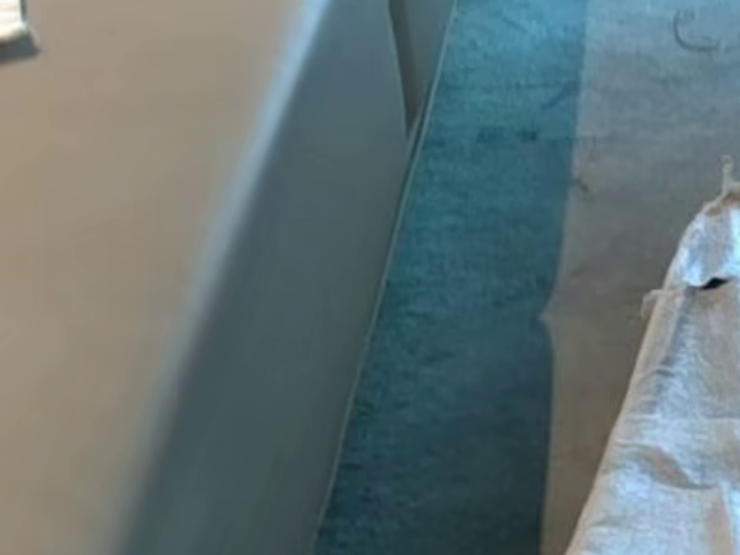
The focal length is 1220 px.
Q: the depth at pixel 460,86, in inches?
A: ~57.4 in
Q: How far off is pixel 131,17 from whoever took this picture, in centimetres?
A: ~73.5 cm
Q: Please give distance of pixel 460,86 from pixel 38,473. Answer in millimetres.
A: ~1035 mm
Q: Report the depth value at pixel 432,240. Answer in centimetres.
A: ~125.0 cm
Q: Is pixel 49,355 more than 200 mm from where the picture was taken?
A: yes
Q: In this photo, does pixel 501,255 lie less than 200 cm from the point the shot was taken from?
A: yes
